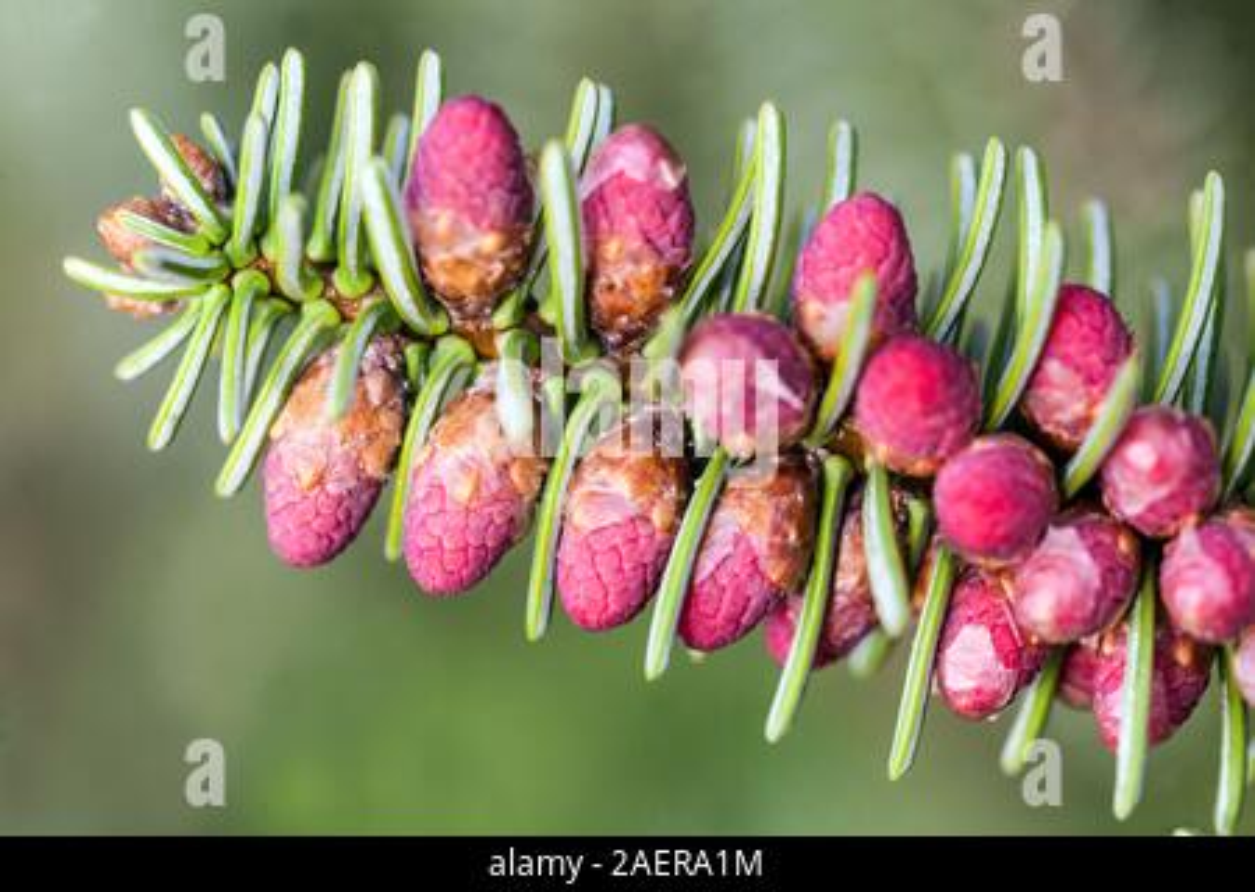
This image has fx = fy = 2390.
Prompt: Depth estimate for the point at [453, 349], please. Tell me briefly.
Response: Roughly 0.114 m.

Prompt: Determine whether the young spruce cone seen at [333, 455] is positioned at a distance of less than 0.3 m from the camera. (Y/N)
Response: Y

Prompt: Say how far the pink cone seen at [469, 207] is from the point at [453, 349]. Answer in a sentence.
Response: It comes to 0.009 m.

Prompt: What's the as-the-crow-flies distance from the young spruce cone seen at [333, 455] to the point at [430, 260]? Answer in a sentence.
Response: That's roughly 0.010 m.

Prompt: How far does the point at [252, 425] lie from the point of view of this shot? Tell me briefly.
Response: Approximately 0.111 m.

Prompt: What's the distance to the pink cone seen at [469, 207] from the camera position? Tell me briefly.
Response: 0.108 m, roughly.

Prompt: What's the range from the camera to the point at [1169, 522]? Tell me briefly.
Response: About 0.106 m from the camera.

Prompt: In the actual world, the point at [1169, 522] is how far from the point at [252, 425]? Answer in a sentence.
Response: The distance is about 0.042 m.

